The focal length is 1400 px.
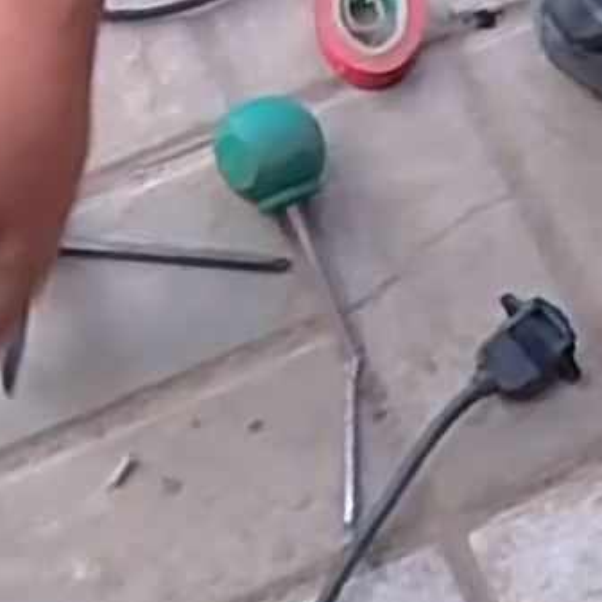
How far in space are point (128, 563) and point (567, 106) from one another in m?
0.279

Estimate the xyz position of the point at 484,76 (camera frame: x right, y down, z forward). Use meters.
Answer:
(0.084, -0.103, 0.639)

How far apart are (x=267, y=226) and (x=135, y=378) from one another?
8.8cm

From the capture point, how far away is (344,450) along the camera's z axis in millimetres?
590

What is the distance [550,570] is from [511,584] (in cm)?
1.8

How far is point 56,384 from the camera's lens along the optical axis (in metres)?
0.605

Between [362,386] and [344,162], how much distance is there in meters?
0.100

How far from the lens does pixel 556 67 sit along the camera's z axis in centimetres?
63.1

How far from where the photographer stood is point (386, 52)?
62.3 centimetres

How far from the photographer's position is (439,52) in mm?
641

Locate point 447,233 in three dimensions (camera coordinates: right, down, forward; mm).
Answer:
(65, -30, 618)

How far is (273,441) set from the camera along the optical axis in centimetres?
59.4

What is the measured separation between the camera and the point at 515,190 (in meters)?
0.623

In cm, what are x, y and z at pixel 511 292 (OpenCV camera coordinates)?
(9.2, -0.4, 61.2)

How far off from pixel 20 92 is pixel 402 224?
10.52 inches

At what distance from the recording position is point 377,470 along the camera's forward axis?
1.929 ft

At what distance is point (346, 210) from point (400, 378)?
78mm

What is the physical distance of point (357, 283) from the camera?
2.010 feet
